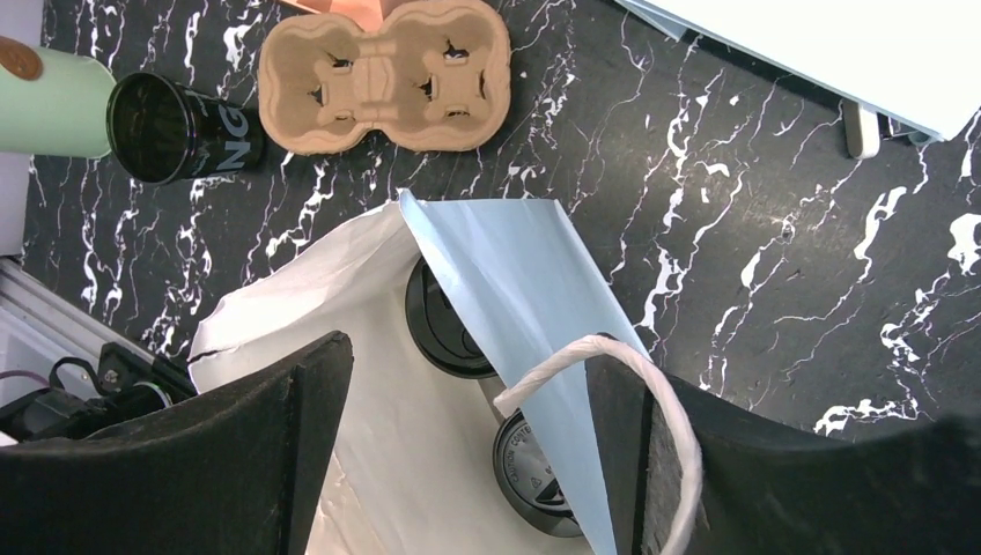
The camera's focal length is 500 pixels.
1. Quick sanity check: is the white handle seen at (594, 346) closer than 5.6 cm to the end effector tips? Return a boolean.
True
